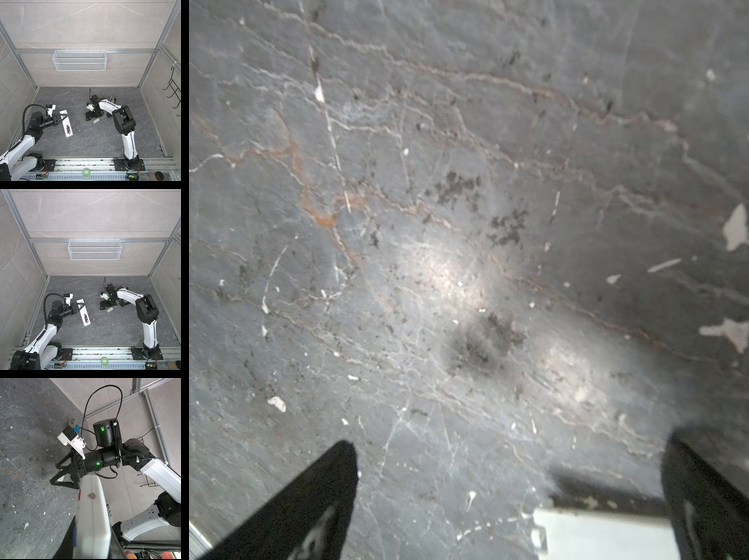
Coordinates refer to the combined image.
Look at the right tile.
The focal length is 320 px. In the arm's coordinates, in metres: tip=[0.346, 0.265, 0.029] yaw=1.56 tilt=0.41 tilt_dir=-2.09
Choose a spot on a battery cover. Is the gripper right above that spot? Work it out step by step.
Battery cover: pixel (604, 533)
Spot straight below the gripper: (526, 415)
Offset right in the image ≈ 0.028 m
Offset up in the image ≈ -0.034 m
Image right, in the arm's axes = (cos(yaw), sin(yaw)) = (cos(1.56), sin(1.56)) = (0.011, 1.000)
Image up, in the arm's axes = (-sin(yaw), cos(yaw)) = (-1.000, 0.011)
Move = offset right × image right + offset up × image up = 0.028 × (0.011, 1.000) + (-0.034) × (-1.000, 0.011) = (0.034, 0.028) m
New position = tip + move = (0.346, 0.265) + (0.034, 0.028) = (0.380, 0.293) m
Distance to move = √(0.034² + 0.028²) = 0.044 m
Lined up (within 0.02 m)? 0.044 ≥ 0.02, so no
